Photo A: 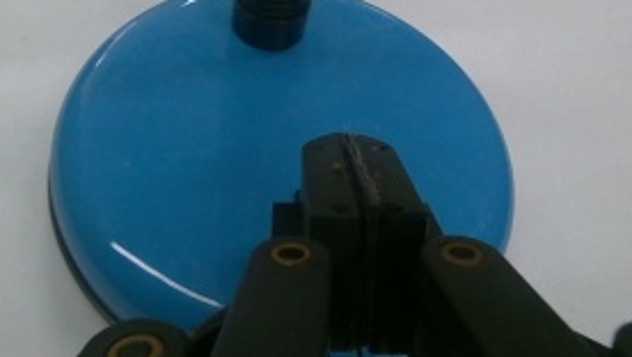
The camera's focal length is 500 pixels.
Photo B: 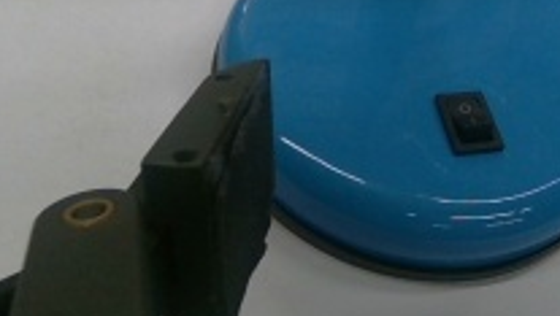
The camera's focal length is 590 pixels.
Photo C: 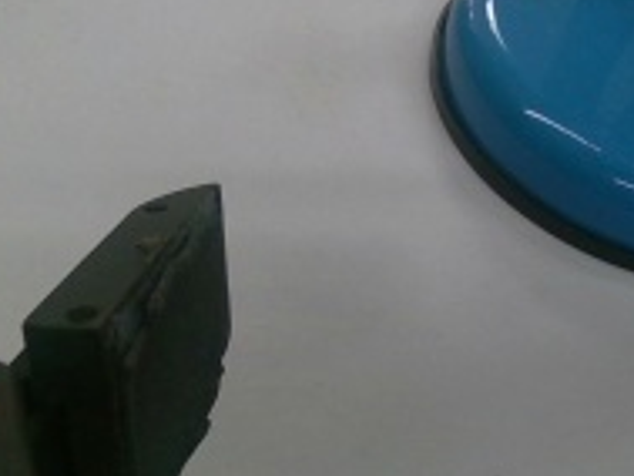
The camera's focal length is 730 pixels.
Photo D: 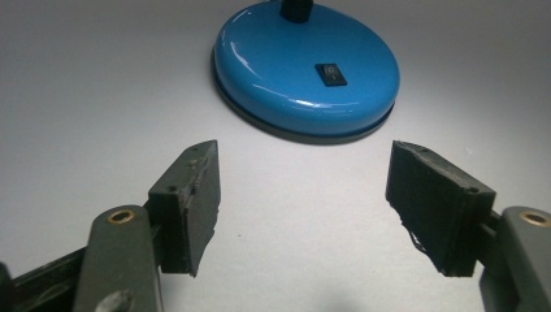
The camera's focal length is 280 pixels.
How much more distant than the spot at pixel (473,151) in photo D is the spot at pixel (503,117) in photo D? 0.030 m
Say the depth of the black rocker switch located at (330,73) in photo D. 0.184 m
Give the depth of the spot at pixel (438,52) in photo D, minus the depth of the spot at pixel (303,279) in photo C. 0.098 m
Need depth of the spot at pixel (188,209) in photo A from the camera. 0.124 m
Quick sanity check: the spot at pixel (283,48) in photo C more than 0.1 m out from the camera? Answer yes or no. yes
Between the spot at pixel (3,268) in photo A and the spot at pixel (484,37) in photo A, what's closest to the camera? the spot at pixel (3,268) in photo A
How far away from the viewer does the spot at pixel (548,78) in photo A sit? 0.213 m
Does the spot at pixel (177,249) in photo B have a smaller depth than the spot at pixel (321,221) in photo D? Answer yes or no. yes
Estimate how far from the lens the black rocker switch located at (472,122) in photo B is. 0.161 m
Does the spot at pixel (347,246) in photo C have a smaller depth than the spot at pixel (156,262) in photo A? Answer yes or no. no
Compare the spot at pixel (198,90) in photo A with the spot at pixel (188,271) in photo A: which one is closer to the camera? the spot at pixel (188,271) in photo A
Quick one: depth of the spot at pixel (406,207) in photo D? 0.089 m
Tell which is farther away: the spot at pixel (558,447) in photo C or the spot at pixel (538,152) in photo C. the spot at pixel (538,152) in photo C
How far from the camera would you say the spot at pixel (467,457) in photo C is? 0.153 m
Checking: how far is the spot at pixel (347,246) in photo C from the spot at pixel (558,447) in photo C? 0.069 m
